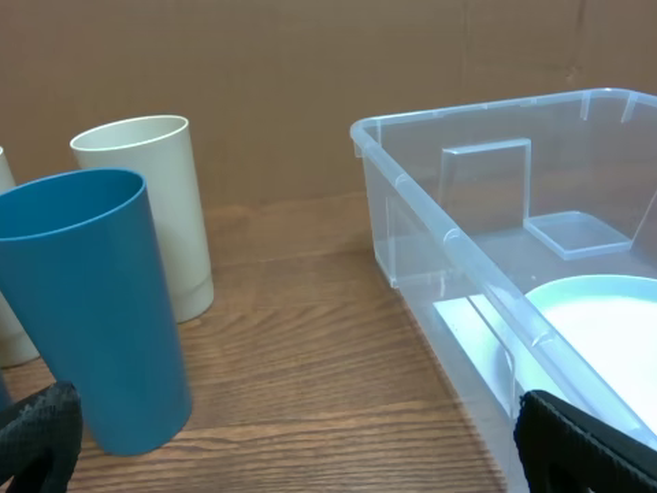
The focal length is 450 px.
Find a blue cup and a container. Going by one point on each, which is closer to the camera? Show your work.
Blue cup: pixel (59, 233), depth ≈ 19.9 cm
Container: pixel (555, 199), depth ≈ 46.9 cm
Compare the depths: 19.9 < 46.9
Closer: blue cup
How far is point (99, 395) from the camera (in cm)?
25.4
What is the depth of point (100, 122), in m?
0.553
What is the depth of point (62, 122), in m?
0.550
